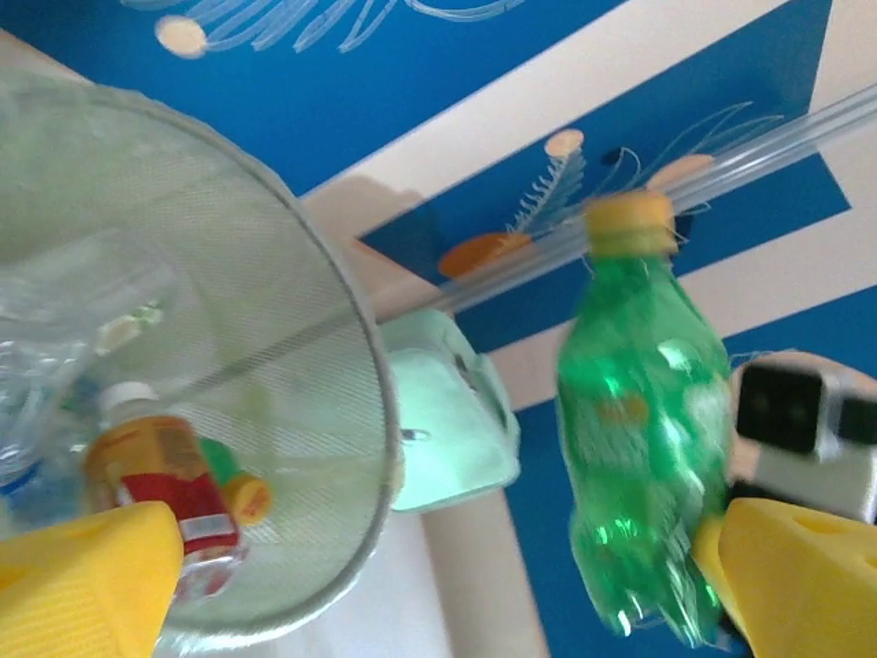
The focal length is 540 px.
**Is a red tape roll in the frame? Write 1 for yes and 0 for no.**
0

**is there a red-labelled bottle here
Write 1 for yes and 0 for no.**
1

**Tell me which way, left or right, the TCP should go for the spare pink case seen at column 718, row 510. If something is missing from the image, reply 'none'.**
none

